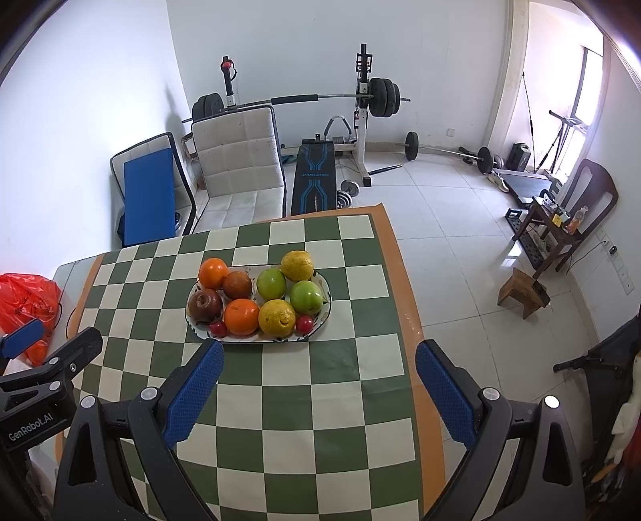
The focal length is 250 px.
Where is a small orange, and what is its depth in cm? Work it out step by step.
Position in the image: (241, 311)
Opposite edges: (239, 335), (242, 298)
Size in the image = sqrt((242 - 239)^2 + (335 - 298)^2) = 37 px
Physical size: about 6.0 cm
Distance from the camera = focal length * physical size / size in the image = 250 * 6.0 / 37 = 40.5 cm
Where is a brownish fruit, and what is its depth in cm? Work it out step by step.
Position in the image: (236, 284)
Opposite edges: (222, 285), (252, 285)
Size in the image = 252 - 222 = 30 px
Physical size: about 5.3 cm
Distance from the camera = focal length * physical size / size in the image = 250 * 5.3 / 30 = 44.2 cm
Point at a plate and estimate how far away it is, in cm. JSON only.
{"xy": [201, 330], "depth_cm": 39.6}
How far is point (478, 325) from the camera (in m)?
1.114
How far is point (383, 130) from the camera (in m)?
1.993
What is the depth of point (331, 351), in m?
0.391
